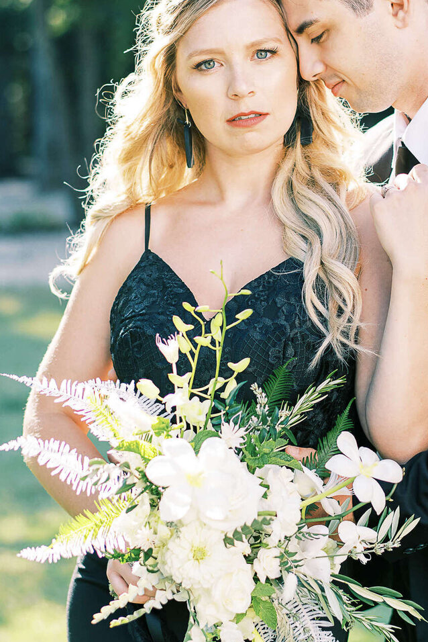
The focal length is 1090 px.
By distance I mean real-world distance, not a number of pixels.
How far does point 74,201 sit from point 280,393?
2046cm

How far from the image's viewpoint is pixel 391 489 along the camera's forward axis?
95.1 inches

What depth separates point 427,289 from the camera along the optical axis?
242cm

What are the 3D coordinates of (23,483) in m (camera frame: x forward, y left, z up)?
(7.88, 1.35, -1.15)

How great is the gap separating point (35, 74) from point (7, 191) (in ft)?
25.8

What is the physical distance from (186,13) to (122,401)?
3.90 ft

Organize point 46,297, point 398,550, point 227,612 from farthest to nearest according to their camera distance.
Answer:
1. point 46,297
2. point 398,550
3. point 227,612

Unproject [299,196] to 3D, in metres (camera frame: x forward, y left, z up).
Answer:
(3.03, -0.24, 0.35)

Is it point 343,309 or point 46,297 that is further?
point 46,297

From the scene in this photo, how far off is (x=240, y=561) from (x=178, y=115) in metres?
1.56

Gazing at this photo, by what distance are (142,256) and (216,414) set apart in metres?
0.88

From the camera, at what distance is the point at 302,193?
303 centimetres

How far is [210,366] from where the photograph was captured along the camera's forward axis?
284 centimetres

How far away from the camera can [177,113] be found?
10.5 feet

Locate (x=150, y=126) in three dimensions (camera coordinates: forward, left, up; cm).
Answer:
(324, 19, 58)

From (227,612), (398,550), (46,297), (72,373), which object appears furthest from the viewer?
(46,297)

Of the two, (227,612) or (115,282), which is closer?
(227,612)

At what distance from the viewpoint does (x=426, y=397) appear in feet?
8.06

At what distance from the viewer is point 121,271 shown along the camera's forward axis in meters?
3.09

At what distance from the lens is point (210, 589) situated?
2.09m

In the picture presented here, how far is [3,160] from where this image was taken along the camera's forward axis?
133 feet

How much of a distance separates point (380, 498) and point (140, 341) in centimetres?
93

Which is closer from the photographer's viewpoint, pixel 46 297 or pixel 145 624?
pixel 145 624
